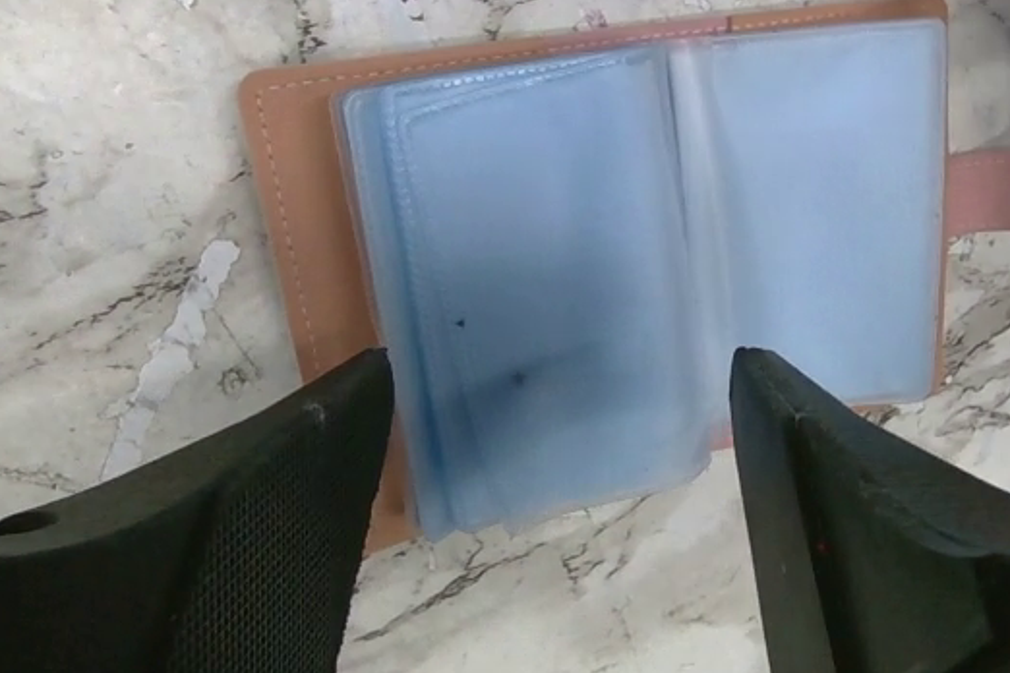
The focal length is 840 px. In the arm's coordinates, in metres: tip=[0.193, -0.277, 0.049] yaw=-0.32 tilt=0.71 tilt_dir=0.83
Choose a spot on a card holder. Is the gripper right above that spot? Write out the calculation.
Card holder: at (658, 204)
Spot straight below the gripper: (520, 320)
Offset right in the picture ≈ 0.031 m
Offset up in the picture ≈ 0.023 m
Picture right, in the arm's axes = (cos(yaw), sin(yaw)) = (cos(-0.32), sin(-0.32)) = (0.949, -0.315)
Picture up, in the arm's axes = (-sin(yaw), cos(yaw)) = (0.315, 0.949)
Move = offset right × picture right + offset up × picture up = 0.031 × (0.949, -0.315) + 0.023 × (0.315, 0.949) = (0.037, 0.012) m
Goal = tip + move = (0.193, -0.277) + (0.037, 0.012) = (0.230, -0.265) m
Distance to move = √(0.037² + 0.012²) = 0.039 m
Lined up (within 0.02 m)? 0.039 ≥ 0.02, so no
